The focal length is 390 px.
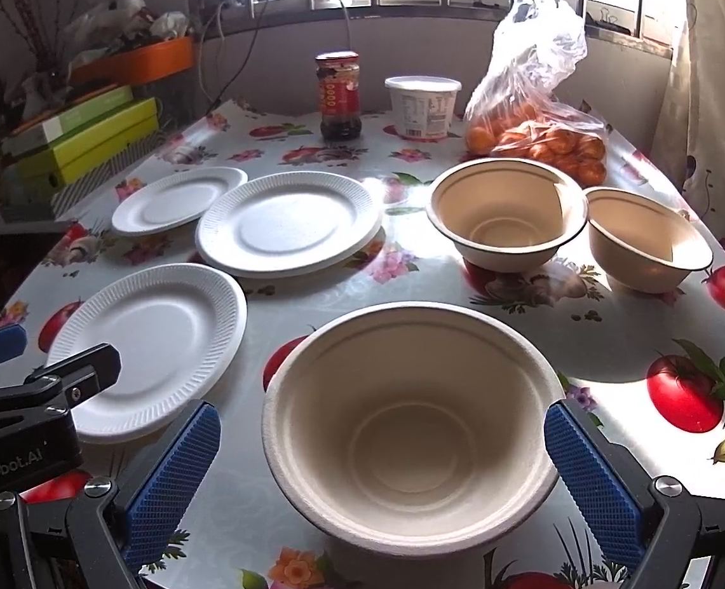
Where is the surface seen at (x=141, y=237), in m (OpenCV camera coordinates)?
(-0.247, -0.063, 0.383)

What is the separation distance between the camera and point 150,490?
0.070 meters

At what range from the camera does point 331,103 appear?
0.537m

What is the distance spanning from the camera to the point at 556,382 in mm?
159

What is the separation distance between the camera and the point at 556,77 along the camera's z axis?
36.2 cm

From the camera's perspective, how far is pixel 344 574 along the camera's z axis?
0.140m

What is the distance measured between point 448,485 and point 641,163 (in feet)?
1.681

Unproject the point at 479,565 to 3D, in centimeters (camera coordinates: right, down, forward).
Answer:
(5.1, 12.1, 13.8)

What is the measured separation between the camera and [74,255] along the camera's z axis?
36.9cm

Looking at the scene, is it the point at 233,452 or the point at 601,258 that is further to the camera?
the point at 601,258

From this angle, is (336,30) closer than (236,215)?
No

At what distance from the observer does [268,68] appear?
73.0cm

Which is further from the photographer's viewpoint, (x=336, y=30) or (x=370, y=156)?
(x=336, y=30)

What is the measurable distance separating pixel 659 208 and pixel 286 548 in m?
0.396

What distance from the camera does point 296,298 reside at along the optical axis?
0.288 m

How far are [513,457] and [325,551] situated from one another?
97 millimetres

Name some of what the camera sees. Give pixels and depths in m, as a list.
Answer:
- desk [665,316]: 0.243 m

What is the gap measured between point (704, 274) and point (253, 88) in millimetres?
875
